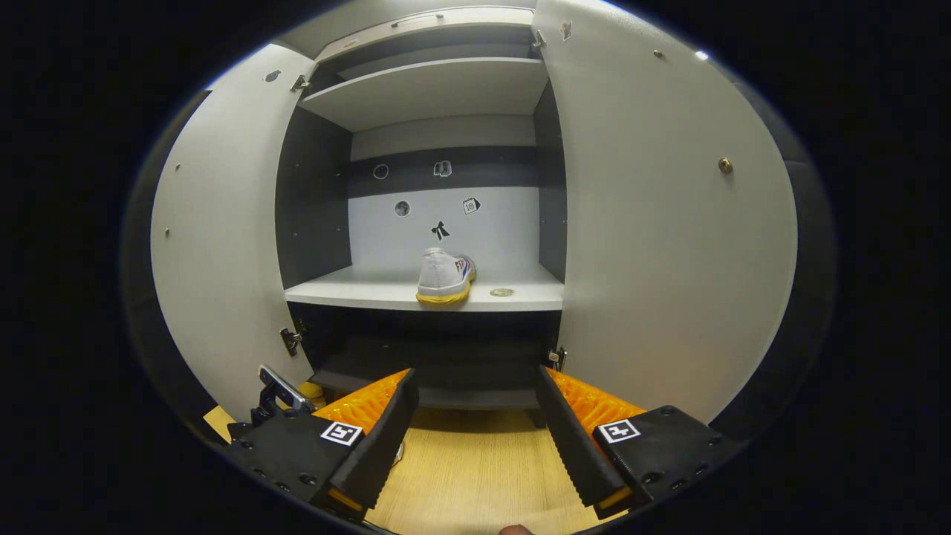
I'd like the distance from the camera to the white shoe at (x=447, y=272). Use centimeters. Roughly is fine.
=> 27 centimeters
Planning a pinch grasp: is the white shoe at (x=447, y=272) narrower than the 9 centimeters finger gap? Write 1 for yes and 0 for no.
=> 1
